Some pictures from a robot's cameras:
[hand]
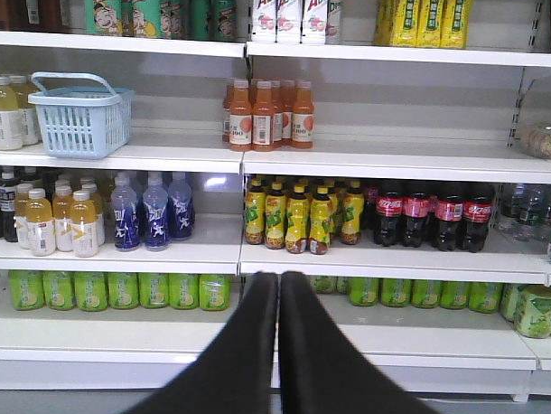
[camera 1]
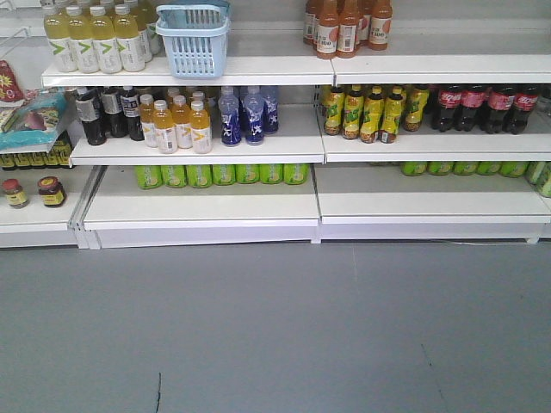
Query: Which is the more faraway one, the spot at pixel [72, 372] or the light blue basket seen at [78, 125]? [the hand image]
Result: The spot at pixel [72, 372] lies farther out.
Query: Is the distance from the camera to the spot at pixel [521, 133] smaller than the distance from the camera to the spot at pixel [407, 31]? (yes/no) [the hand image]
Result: no
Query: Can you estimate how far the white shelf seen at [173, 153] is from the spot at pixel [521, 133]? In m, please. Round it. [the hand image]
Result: I get 1.1 m.
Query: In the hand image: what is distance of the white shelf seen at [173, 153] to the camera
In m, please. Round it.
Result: It's about 1.2 m away.
